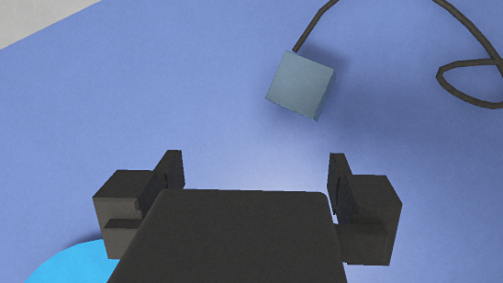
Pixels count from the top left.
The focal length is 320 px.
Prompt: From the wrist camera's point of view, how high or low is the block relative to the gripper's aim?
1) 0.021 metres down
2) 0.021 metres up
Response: 2

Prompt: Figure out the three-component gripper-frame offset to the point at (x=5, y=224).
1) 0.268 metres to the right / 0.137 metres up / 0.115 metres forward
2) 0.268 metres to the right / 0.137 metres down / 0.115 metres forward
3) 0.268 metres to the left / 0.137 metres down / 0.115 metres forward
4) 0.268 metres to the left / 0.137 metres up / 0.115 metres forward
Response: 3

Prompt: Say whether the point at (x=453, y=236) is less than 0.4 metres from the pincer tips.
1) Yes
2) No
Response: 1

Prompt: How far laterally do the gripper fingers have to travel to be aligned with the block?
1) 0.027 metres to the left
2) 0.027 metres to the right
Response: 2

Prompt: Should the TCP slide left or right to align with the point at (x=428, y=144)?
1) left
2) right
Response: 2

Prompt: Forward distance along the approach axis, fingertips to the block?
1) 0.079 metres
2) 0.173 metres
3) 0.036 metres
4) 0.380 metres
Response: 1

